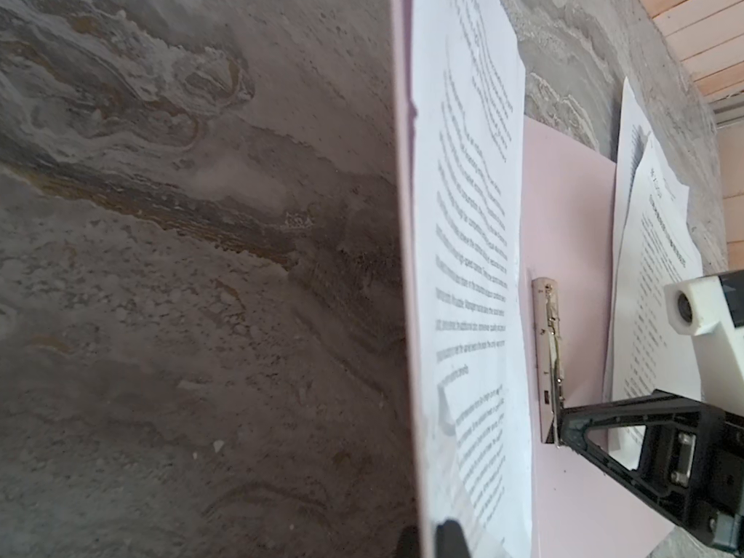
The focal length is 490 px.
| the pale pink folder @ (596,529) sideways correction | 0.120 meters right. |
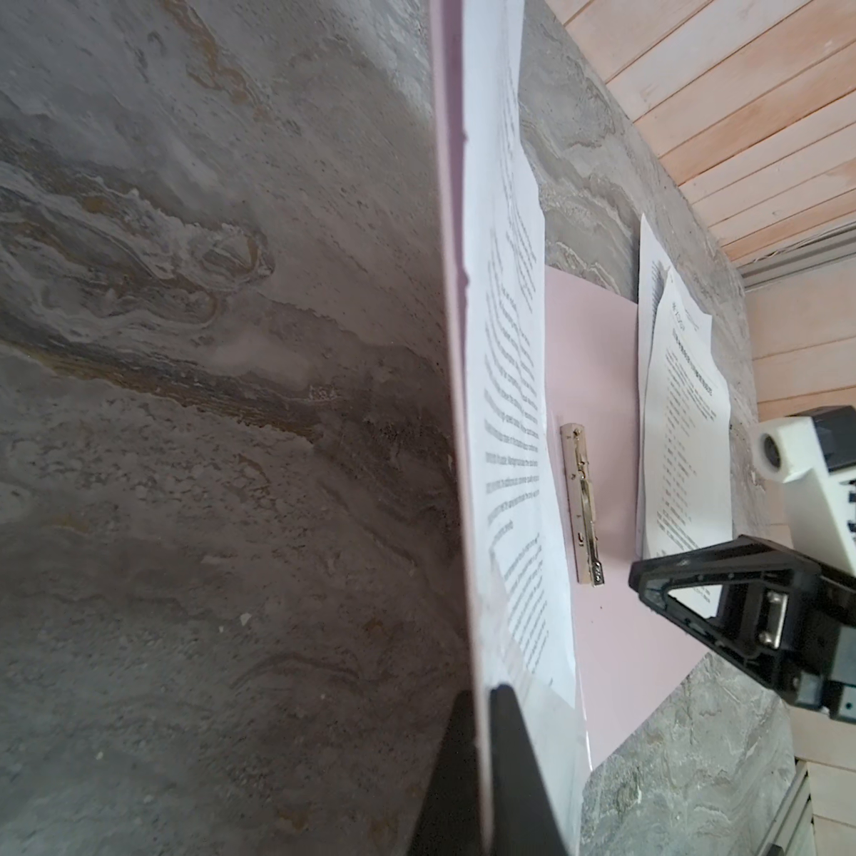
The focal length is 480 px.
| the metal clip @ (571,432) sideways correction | 0.062 meters right. |
